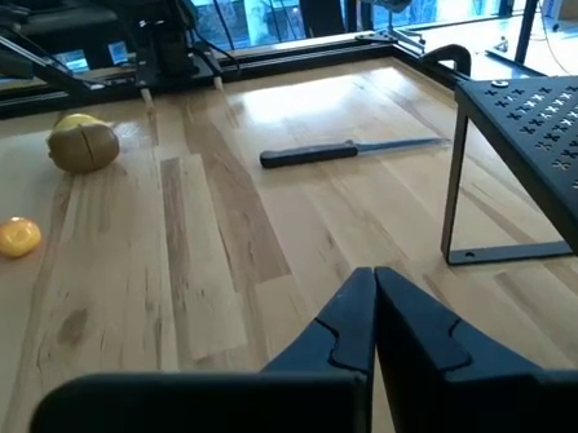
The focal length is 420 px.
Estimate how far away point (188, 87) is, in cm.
64.8
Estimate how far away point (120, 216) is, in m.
0.39
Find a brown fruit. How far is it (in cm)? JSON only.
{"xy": [82, 145], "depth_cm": 43.6}
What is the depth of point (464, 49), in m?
0.65
